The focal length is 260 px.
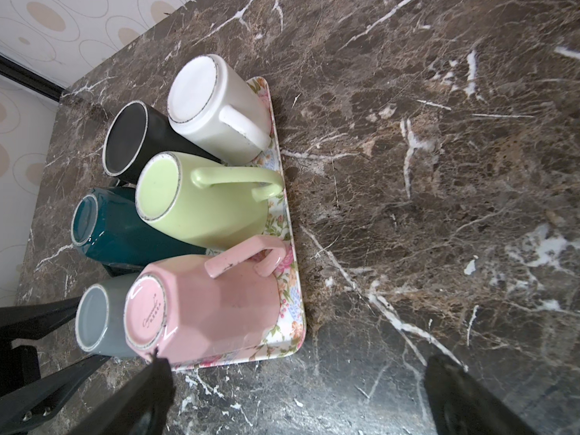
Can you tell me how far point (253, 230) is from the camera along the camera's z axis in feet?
0.886

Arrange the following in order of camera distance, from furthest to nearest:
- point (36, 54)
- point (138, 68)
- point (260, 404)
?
point (36, 54) → point (138, 68) → point (260, 404)

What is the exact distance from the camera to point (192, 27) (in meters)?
0.454

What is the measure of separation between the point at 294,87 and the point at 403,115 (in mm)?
136

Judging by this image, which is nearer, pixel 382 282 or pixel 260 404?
pixel 382 282

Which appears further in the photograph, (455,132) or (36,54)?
(36,54)

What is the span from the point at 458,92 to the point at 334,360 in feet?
0.789

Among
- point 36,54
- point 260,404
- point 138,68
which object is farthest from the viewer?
point 36,54

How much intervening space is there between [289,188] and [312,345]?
148 millimetres

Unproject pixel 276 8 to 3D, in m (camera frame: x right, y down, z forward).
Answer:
(-0.017, -0.263, 0.357)

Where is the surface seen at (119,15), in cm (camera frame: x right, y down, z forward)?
(-34.6, -38.4, 55.2)

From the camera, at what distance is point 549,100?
0.608 ft

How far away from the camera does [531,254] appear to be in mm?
173

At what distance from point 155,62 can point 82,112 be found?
258 millimetres

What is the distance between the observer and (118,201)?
0.817 feet

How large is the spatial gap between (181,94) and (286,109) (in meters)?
0.113

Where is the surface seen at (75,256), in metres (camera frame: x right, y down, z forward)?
(-0.391, 0.067, 0.493)

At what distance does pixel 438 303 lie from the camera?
7.66 inches

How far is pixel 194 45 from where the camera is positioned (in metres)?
0.439

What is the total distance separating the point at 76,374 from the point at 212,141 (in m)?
0.232

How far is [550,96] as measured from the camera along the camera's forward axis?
0.608ft

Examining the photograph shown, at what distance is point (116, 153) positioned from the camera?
0.924 ft

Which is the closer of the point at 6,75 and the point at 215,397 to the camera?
the point at 215,397
